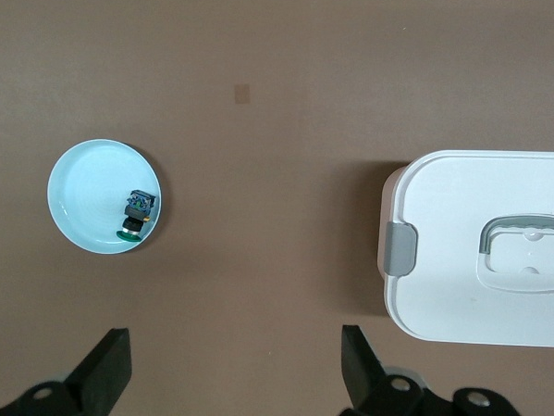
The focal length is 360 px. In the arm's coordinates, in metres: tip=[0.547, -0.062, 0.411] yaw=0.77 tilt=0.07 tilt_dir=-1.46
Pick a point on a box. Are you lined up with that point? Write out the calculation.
Box: pixel (461, 250)
Where the gripper would land: (265, 199)
Error right in the image: about 0.240 m
Error up in the image: about -0.043 m
Image right, in the arm's axes = (cos(yaw), sin(yaw)) = (cos(0.77), sin(0.77)) = (0.718, 0.696)
Image up, in the arm's axes = (-sin(yaw), cos(yaw)) = (-0.696, 0.718)
Move = error right * image right + error up * image up = 0.240 * (0.718, 0.696) + (-0.043) * (-0.696, 0.718) = (0.202, 0.136) m
New position = tip + move = (0.547, -0.062) + (0.202, 0.136) = (0.749, 0.074) m
Distance to move = sqrt(0.202^2 + 0.136^2) = 0.244 m
Lined up (within 0.02 m)? 0.244 >= 0.02, so no
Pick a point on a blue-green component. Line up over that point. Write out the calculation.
Blue-green component: pixel (136, 212)
Where the gripper would land: (265, 199)
Error right in the image: about -0.201 m
Error up in the image: about -0.012 m
Image right, in the arm's axes = (cos(yaw), sin(yaw)) = (cos(0.77), sin(0.77)) = (0.718, 0.696)
Image up, in the arm's axes = (-sin(yaw), cos(yaw)) = (-0.696, 0.718)
Move = error right * image right + error up * image up = -0.201 * (0.718, 0.696) + (-0.012) * (-0.696, 0.718) = (-0.136, -0.149) m
New position = tip + move = (0.547, -0.062) + (-0.136, -0.149) = (0.411, -0.211) m
Distance to move = sqrt((-0.136)^2 + (-0.149)^2) = 0.202 m
Already lined up (within 0.02 m)? 0.202 >= 0.02, so no
